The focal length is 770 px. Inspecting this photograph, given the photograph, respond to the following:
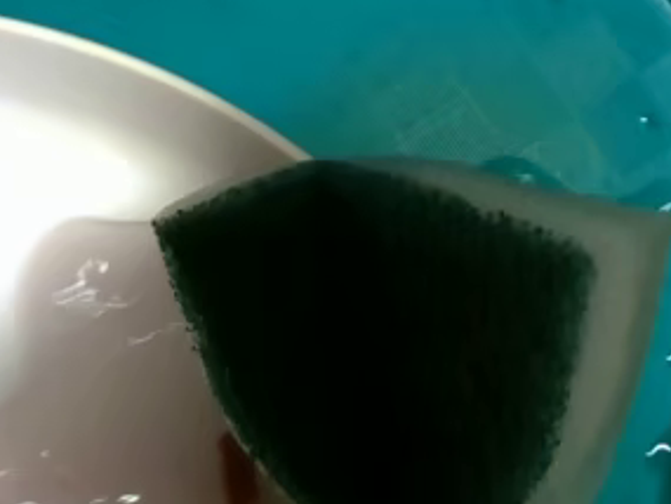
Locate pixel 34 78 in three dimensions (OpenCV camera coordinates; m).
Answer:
(-0.042, -0.024, 0.110)

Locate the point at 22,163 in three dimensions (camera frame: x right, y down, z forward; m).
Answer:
(-0.045, -0.013, 0.113)

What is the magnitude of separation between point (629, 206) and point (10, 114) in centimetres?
9.2

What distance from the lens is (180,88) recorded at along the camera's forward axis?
0.108m

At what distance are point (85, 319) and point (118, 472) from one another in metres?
0.023

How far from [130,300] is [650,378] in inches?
3.13

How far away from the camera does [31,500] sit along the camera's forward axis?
0.115 metres

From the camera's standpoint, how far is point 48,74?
0.359 ft

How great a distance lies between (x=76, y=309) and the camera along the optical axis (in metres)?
0.115

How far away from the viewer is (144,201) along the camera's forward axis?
113 mm

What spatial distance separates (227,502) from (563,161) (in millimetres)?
72

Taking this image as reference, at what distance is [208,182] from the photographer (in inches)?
4.39

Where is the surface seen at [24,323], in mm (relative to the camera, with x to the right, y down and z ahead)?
(-46, 11, 115)

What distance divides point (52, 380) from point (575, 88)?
3.58 inches

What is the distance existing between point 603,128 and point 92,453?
92 millimetres

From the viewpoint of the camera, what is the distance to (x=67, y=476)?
0.377 ft

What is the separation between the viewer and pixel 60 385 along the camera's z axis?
0.115 m

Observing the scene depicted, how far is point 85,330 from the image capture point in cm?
11.5
